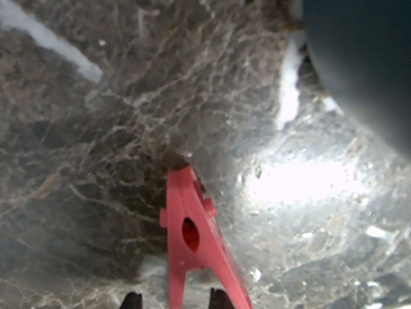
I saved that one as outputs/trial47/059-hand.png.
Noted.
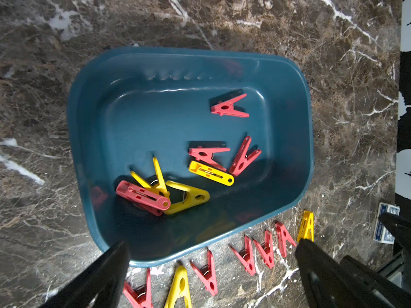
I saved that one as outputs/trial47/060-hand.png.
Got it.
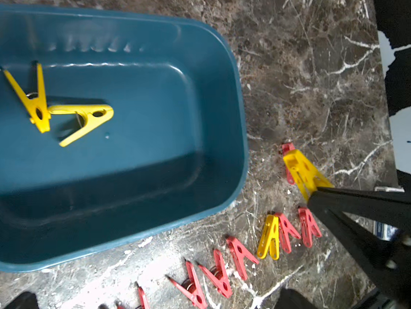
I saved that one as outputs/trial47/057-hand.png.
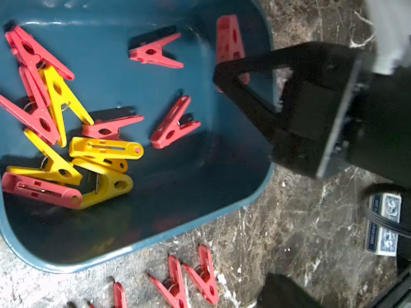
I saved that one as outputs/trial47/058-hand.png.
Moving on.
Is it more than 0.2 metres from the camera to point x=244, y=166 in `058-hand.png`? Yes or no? yes
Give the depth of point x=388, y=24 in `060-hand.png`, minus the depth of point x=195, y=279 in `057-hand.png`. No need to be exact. 0.12 metres
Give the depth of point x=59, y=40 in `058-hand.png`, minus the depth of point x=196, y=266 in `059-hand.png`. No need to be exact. 0.14 metres
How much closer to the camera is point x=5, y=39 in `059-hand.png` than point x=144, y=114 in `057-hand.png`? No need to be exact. 0.19 metres
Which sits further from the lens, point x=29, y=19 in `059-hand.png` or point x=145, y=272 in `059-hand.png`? point x=145, y=272 in `059-hand.png`
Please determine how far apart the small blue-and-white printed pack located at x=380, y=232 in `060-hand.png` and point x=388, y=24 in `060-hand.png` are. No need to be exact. 0.48 metres
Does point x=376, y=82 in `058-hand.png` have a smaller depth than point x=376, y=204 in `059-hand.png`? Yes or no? no
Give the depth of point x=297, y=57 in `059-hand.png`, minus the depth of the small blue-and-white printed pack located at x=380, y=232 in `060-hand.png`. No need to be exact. -0.34 metres
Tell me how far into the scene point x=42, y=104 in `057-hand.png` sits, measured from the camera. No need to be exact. 0.19 metres
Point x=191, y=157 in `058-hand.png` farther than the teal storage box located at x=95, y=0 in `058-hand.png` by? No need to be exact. 0.13 metres
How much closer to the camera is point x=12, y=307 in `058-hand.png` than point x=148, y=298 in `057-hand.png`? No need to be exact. 0.04 metres
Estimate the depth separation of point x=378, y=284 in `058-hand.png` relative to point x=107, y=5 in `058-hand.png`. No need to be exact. 0.47 metres
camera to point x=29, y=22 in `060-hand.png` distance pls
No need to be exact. 0.15 metres
